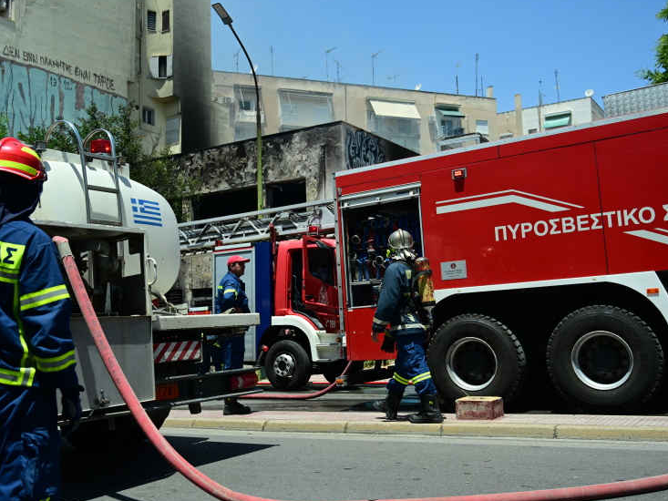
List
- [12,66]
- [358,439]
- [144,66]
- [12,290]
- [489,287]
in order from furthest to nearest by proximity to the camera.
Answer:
[144,66]
[12,66]
[489,287]
[358,439]
[12,290]

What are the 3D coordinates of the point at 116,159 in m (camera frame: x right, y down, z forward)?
(-1.93, -0.80, 6.62)

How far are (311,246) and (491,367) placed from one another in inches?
192

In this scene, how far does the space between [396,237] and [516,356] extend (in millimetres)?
1833

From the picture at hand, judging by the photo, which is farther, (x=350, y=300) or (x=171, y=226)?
(x=350, y=300)

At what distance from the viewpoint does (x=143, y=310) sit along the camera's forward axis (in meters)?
5.83

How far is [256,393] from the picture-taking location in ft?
21.7

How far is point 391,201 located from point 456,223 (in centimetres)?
96

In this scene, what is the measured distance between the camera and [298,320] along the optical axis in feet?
39.0

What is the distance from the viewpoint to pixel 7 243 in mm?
3061

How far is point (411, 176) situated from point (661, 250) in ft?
9.57

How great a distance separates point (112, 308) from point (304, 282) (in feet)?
20.9

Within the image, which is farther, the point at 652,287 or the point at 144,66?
the point at 144,66

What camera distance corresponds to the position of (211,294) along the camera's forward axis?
14.4 meters

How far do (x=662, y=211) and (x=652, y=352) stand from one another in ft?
4.60

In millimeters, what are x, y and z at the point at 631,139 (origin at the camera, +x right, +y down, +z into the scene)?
(3019, -1125, 7678)

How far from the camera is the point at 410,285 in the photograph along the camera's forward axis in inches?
294

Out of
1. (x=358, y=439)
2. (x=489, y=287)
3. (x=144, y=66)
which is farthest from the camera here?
(x=144, y=66)

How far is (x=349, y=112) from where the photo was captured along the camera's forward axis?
52772mm

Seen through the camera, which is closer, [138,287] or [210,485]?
[210,485]

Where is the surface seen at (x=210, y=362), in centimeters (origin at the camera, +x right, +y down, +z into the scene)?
(-109, 99, 660)

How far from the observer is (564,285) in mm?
7963

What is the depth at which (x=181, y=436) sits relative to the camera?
7.67 meters
